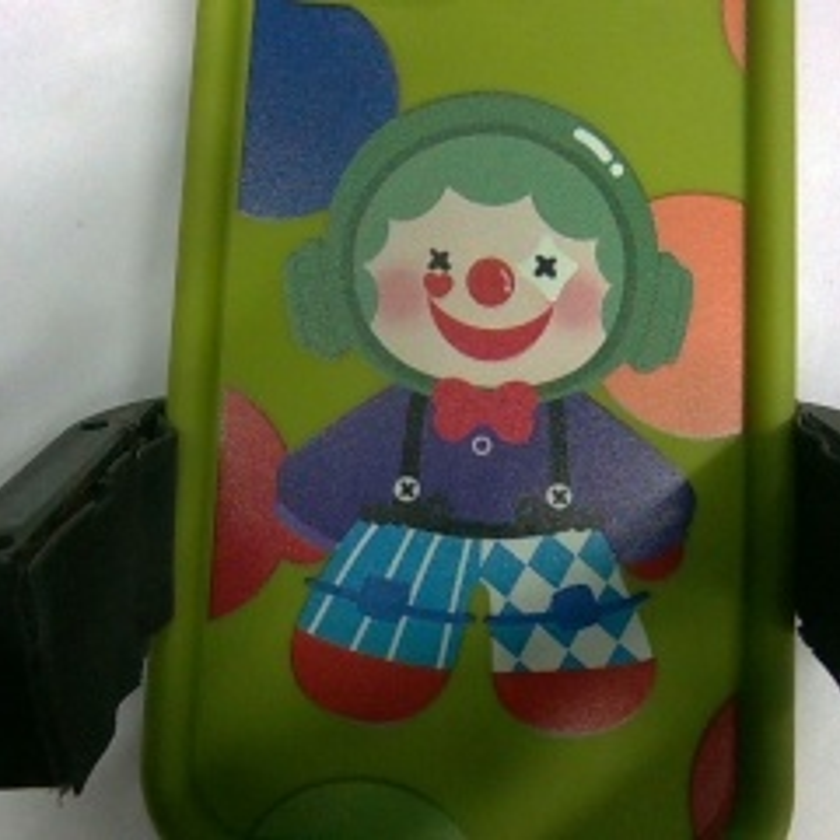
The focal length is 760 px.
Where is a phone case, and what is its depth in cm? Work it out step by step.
Position in the image: (474, 645)
Endpoints: (173, 420), (789, 420)
Span in the image = 789 - 173 = 616 px
Actual span: about 6.7 cm
Distance = focal length * actual span / span in the image = 760 * 6.7 / 616 = 8.3 cm
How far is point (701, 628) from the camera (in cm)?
8.1
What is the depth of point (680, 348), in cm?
8.3
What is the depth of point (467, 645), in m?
0.080
